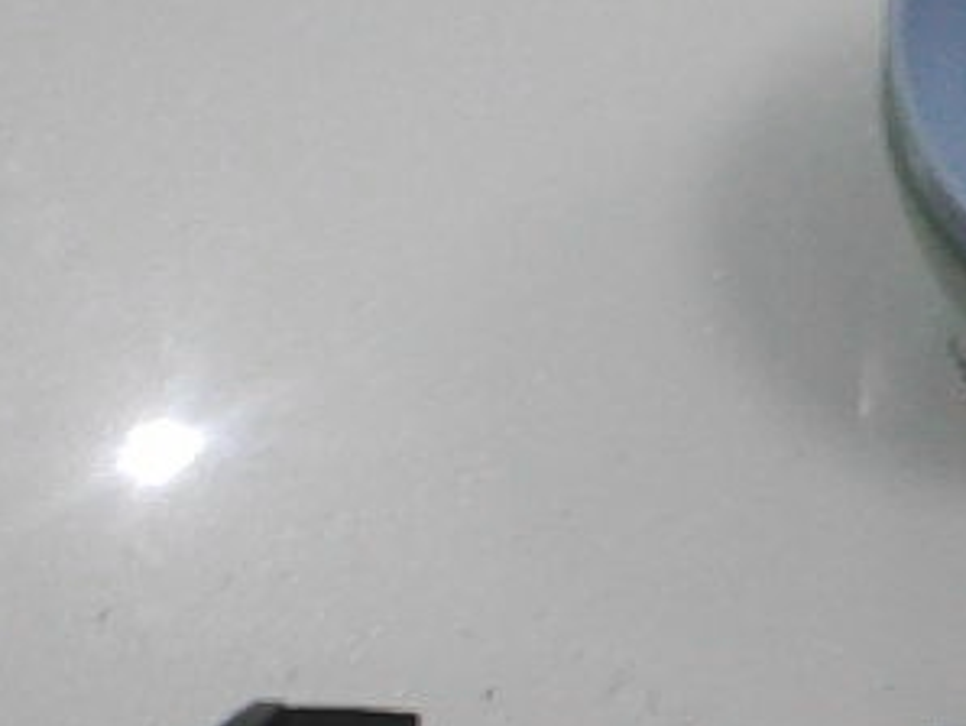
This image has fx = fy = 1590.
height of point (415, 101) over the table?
It's 0.0 cm up.
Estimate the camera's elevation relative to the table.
The camera is at 33.1 cm.
